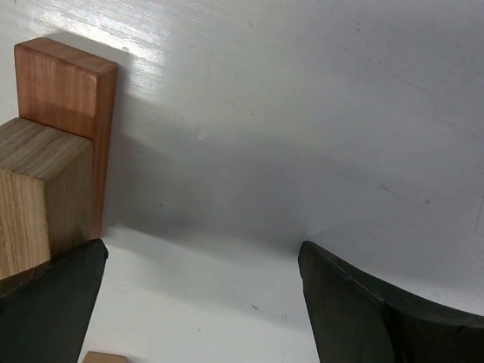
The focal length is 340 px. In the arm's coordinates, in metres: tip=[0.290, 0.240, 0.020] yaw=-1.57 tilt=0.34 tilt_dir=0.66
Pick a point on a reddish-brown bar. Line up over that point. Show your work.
Reddish-brown bar: pixel (72, 95)
Where the gripper would land: (205, 237)
Gap right in the image ~ -0.040 m
Gap up in the image ~ 0.066 m
Image right, in the arm's axes = (cos(yaw), sin(yaw)) = (cos(-1.57), sin(-1.57)) = (0.001, -1.000)
Image up, in the arm's axes = (-sin(yaw), cos(yaw)) = (1.000, 0.001)
Move = gap right * image right + gap up * image up = -0.040 * (0.001, -1.000) + 0.066 * (1.000, 0.001) = (0.066, 0.040) m
Target = tip + move = (0.290, 0.240) + (0.066, 0.040) = (0.356, 0.280) m
Distance to move = sqrt(0.066**2 + 0.040**2) = 0.077 m
Lined up already (within 0.02 m)? 0.077 >= 0.02, so no
